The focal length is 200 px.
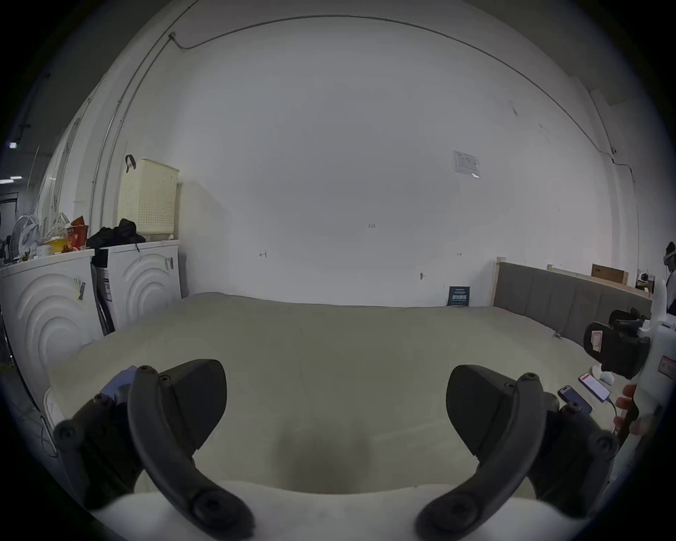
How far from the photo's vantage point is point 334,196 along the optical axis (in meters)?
1.100

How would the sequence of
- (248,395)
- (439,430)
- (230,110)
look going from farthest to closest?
(230,110) → (248,395) → (439,430)

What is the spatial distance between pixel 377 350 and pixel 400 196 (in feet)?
2.899

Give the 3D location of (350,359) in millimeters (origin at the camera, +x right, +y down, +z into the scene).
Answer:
(38, 272, 579)

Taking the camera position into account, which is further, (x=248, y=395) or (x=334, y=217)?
(x=334, y=217)

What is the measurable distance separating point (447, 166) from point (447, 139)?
0.216m

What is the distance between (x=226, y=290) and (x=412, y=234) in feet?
4.041

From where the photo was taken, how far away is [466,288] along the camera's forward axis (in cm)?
118.8

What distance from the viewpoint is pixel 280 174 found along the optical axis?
3.521 feet

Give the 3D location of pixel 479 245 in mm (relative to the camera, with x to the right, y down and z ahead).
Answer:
(972, -180, 1148)

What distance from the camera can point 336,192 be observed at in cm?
109.6

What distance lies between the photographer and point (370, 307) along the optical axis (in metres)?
1.110

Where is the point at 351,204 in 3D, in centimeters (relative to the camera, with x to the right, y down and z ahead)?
(7.3, -38.4, 110.8)

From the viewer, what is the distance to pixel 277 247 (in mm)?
1145

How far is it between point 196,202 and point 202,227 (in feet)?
0.600

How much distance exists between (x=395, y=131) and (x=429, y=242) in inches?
29.39

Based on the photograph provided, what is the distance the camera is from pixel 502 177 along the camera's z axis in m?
1.067

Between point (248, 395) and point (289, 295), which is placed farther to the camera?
point (289, 295)

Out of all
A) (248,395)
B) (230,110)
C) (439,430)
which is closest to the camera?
(439,430)

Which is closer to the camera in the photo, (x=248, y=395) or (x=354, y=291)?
(x=248, y=395)

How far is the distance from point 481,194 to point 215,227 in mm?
1809

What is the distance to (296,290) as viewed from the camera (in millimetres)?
1183

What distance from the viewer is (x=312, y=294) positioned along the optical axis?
118.6cm
